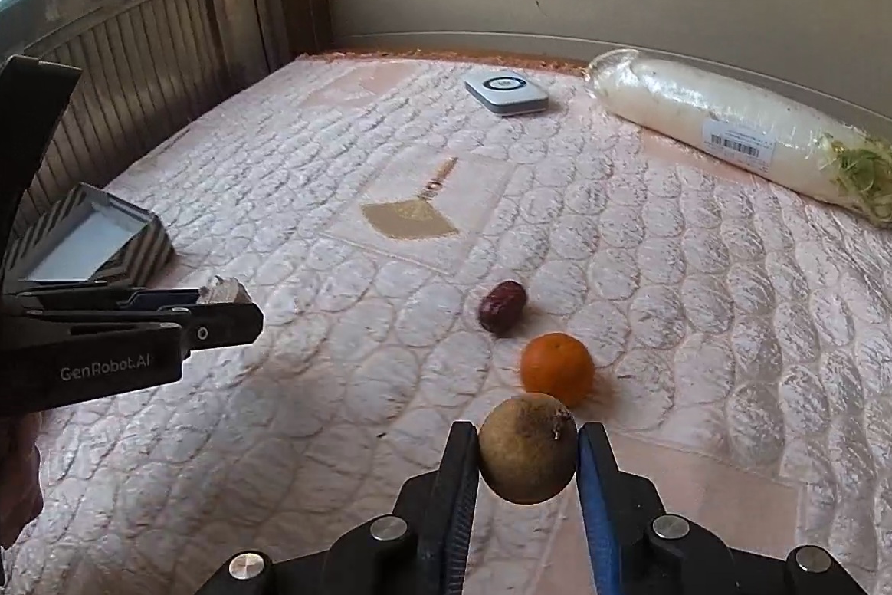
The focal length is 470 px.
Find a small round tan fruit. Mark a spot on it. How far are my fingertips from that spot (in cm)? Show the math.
Where the fingertips would meet: at (521, 449), depth ≈ 12.9 cm
Small round tan fruit: at (529, 436), depth ≈ 10.9 cm
Ahead = object depth - fingertip depth = 10.9 - 12.9 = -2.0 cm
Right of the fingertips ≈ 0.2 cm
Down from the fingertips ≈ -0.9 cm
Straight-line distance = √(ahead² + right² + down²) = √((-2.0)² + 0.2² + (-0.9)²) = 2.2 cm
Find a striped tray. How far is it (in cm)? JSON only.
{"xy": [129, 246], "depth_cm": 23.8}
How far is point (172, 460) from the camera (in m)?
0.177
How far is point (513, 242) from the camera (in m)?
0.283
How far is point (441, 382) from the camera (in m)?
0.214
